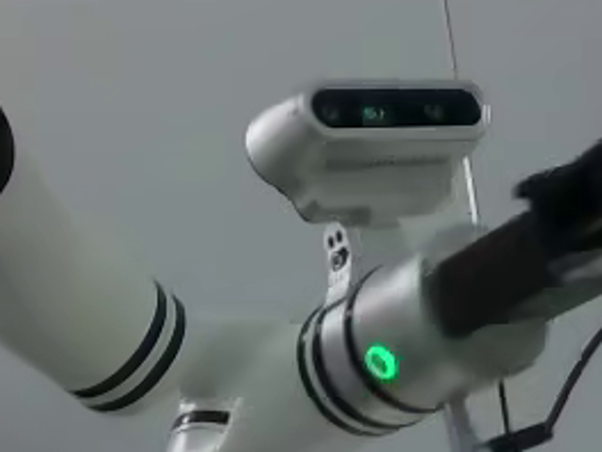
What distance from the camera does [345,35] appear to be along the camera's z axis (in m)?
0.844

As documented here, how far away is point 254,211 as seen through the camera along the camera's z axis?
0.850 meters

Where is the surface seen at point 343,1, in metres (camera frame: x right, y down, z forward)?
(0.026, -0.136, 0.844)

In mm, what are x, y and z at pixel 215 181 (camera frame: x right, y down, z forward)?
(-52, -27, 850)

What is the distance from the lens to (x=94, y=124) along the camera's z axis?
0.850m

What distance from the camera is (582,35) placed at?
842mm

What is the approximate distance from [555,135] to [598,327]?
0.402 ft

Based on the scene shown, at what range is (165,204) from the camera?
2.793ft

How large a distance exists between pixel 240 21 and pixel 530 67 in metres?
0.178

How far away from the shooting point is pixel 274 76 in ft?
2.777

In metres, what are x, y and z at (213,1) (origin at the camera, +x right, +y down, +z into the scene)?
(-0.053, -0.135, 0.846)

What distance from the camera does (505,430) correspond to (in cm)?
85.5

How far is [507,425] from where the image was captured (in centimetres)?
85.5

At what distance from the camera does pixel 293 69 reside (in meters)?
0.846
